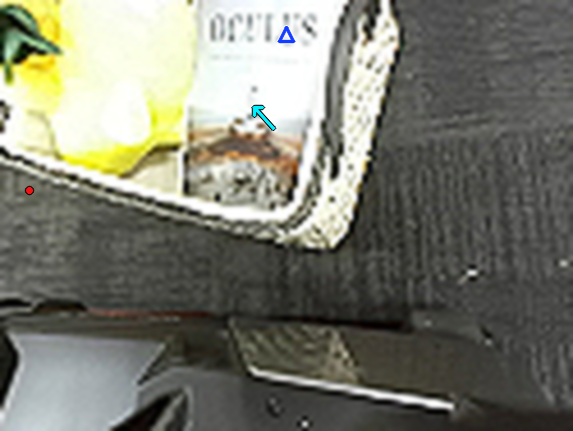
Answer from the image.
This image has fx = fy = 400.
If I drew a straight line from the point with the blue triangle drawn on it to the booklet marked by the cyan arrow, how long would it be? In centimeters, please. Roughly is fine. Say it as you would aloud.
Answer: Eight centimetres.
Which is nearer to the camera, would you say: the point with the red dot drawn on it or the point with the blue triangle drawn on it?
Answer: The point with the blue triangle drawn on it.
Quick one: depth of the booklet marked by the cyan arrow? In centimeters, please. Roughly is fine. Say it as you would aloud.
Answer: Forty-four centimetres.
